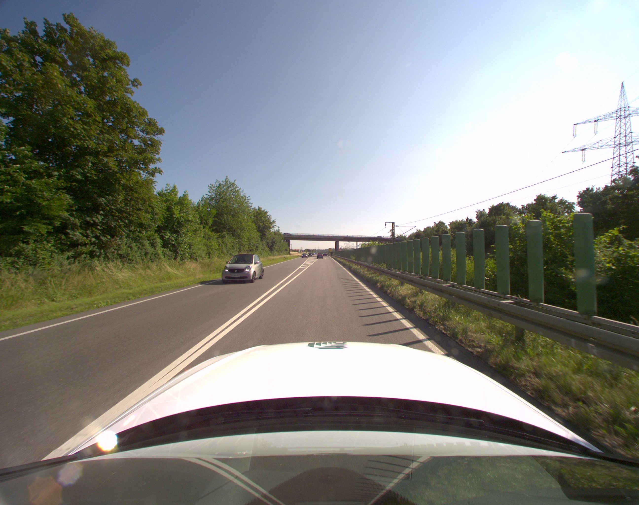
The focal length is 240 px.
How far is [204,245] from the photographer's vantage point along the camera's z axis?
78.0 feet

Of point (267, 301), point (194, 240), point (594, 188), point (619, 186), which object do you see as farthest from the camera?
point (594, 188)

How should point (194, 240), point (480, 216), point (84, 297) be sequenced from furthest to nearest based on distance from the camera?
1. point (480, 216)
2. point (194, 240)
3. point (84, 297)

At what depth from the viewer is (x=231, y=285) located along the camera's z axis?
11996 millimetres

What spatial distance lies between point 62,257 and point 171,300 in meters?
5.82

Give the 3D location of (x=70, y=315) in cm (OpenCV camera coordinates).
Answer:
(-683, 170, 643)

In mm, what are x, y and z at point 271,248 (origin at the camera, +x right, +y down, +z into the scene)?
(-12426, -525, 56576)

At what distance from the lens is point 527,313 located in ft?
10.5

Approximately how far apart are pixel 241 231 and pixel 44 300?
2452 centimetres

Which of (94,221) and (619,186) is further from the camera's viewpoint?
(619,186)

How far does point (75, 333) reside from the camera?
4.84 m

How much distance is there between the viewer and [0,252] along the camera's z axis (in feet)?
28.9

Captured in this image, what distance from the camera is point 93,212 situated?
11109mm

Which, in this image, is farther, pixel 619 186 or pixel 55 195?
pixel 619 186

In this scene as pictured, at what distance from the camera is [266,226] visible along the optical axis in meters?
45.6

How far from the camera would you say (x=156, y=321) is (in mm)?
5502

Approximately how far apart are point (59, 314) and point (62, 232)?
247 inches

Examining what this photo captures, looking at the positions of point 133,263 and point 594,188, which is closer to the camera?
point 133,263

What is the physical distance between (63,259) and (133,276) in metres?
2.60

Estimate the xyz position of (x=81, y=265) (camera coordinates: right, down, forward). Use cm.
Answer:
(-1046, 60, 1030)

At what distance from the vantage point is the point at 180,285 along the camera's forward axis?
12.6 metres

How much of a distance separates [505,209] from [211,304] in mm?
63710

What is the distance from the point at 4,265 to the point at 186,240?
381 inches
